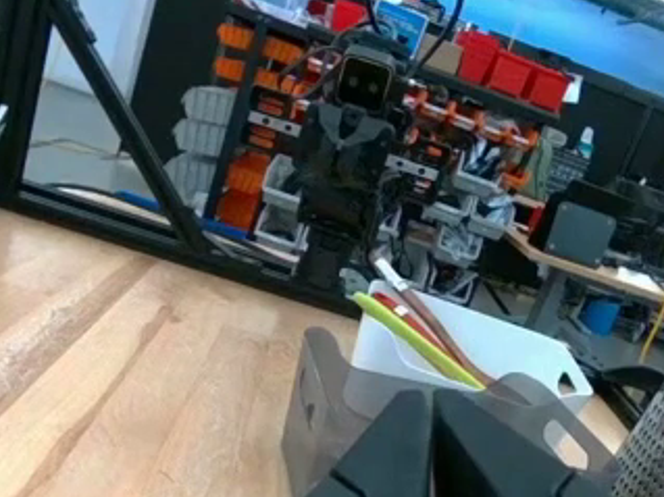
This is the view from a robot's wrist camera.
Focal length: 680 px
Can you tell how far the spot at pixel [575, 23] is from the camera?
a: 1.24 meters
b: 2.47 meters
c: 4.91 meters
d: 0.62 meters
c: 4.91 meters
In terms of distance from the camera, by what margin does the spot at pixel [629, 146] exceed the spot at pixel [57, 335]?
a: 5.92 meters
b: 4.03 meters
b: 4.03 meters
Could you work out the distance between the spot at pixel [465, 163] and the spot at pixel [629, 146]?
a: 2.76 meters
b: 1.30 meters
a: 2.76 meters
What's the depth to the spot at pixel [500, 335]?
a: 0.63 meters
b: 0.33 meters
a: 0.63 meters
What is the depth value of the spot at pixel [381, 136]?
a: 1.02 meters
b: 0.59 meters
b: 0.59 meters
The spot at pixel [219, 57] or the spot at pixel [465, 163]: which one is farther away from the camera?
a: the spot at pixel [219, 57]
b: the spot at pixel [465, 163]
a: the spot at pixel [219, 57]
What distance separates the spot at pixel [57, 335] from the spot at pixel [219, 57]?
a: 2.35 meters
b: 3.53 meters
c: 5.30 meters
a: 2.35 meters
